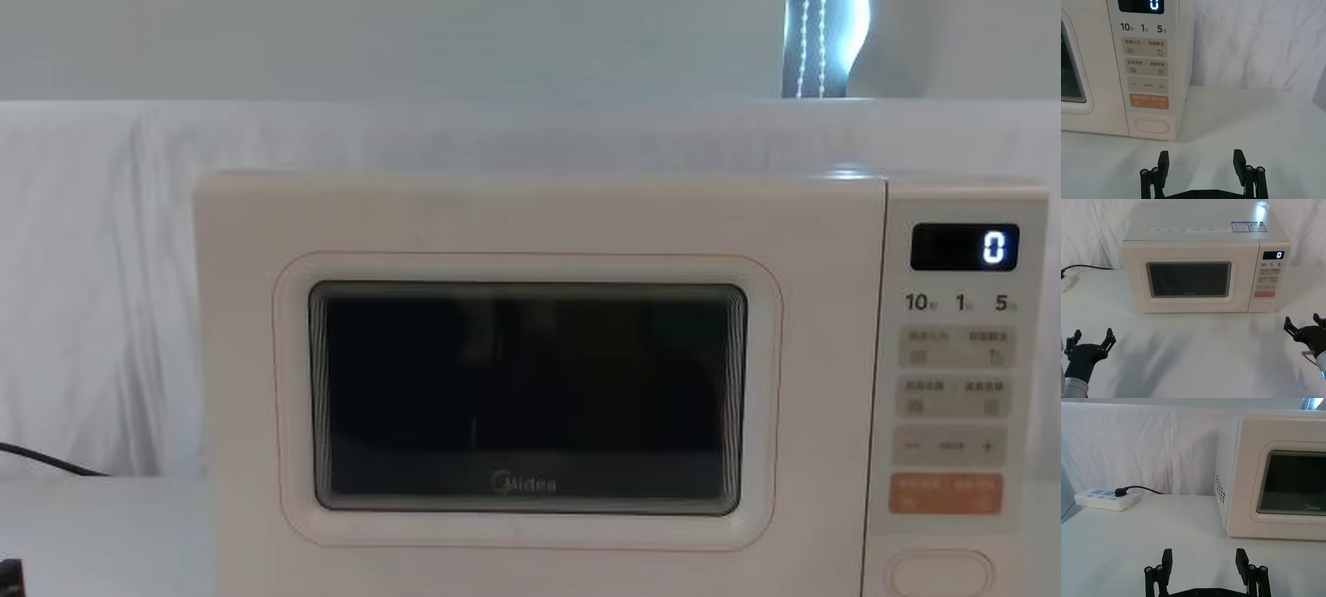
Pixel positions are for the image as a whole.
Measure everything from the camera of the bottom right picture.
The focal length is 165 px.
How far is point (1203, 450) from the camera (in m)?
0.622
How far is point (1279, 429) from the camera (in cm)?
26.7
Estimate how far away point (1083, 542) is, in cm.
34.2
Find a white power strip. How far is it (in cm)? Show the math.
Position in the image: (1105, 500)
Edge pixels: (1074, 495), (1132, 503)
Span in pixels = √((1132 - 1074)² + (503 - 495)²) = 59 px
Physical span ≈ 17.9 cm
Depth = focal length · physical span / span in pixels = 165 · 17.9 / 59 = 50.1 cm
